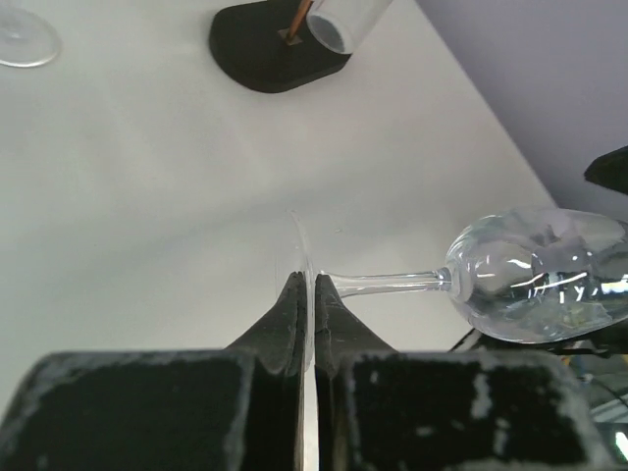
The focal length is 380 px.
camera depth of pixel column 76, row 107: 34 centimeters.
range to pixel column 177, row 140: 38 centimeters.
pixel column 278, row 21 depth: 49 centimeters.
